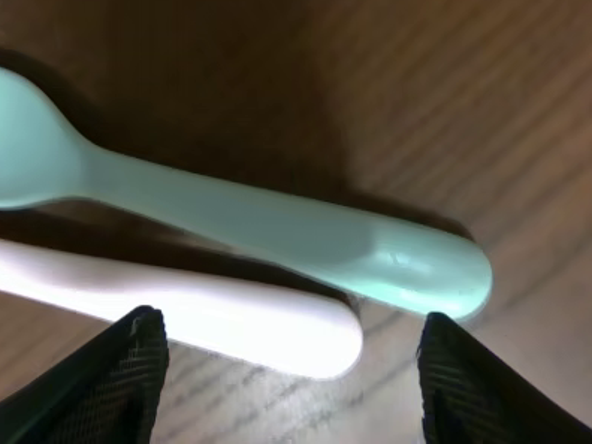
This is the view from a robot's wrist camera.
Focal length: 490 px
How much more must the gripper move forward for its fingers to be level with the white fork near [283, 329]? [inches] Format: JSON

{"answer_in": 1.1}

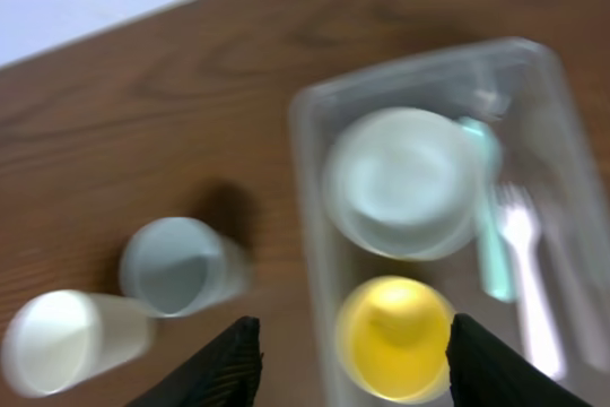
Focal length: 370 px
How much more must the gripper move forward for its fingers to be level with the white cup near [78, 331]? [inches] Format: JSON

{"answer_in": 6.8}

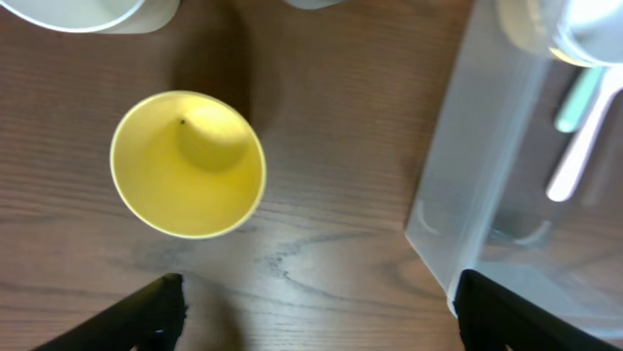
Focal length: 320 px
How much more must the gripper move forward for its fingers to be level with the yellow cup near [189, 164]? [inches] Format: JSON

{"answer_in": 5.5}

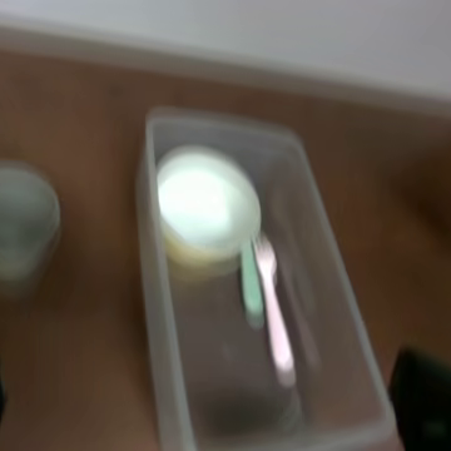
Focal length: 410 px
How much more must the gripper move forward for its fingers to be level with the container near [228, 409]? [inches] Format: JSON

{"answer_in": 7.8}

